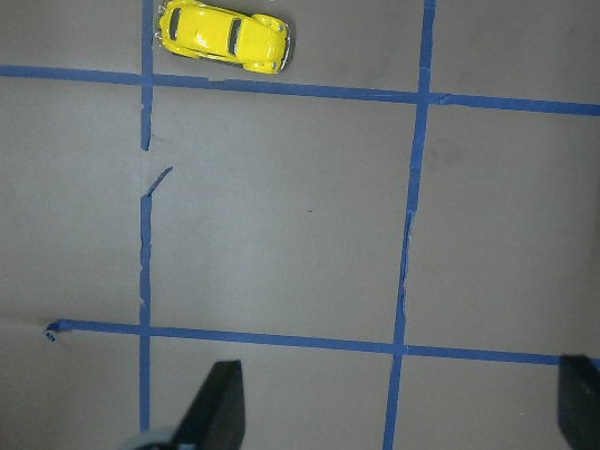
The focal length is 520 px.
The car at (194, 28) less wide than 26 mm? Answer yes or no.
no
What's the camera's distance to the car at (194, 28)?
41.9 cm
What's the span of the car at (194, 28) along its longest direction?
11.1 cm
